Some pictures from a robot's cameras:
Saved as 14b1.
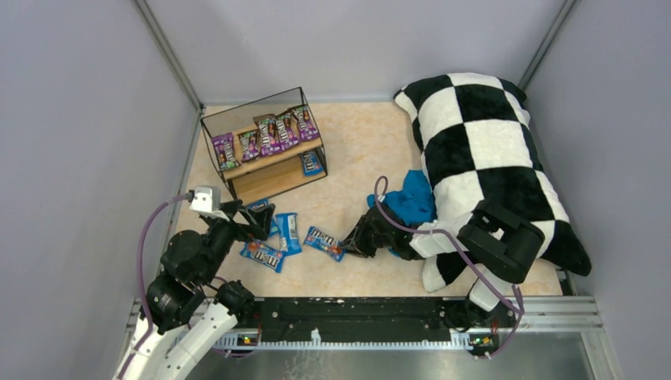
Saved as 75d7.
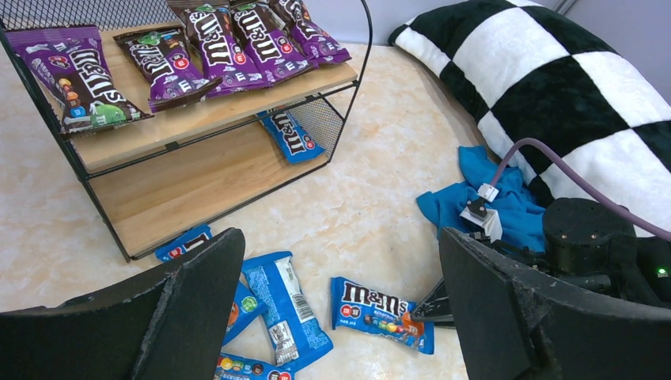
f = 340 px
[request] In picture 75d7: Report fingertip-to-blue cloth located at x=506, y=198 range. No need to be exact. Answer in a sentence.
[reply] The distance separating the blue cloth located at x=506, y=198 from the fingertips is 44 centimetres.
